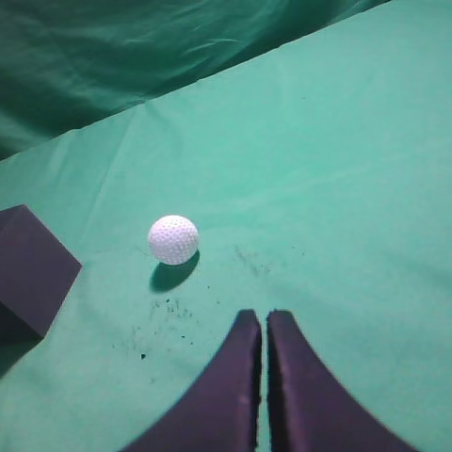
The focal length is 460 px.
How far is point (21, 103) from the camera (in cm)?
72.2
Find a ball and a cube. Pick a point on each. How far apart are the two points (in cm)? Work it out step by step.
Ball: pixel (174, 240), depth: about 35.0 cm
Cube: pixel (12, 273), depth: about 36.2 cm
Gap in the image plane: about 13.0 cm
Depth gap = 36.2 - 35.0 = 1.2 cm
Distance = sqrt(gap in the image plane^2 + depth gap^2) = sqrt(13.0^2 + 1.2^2) = 13.1 cm
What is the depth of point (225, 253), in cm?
35.9
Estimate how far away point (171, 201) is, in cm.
45.2
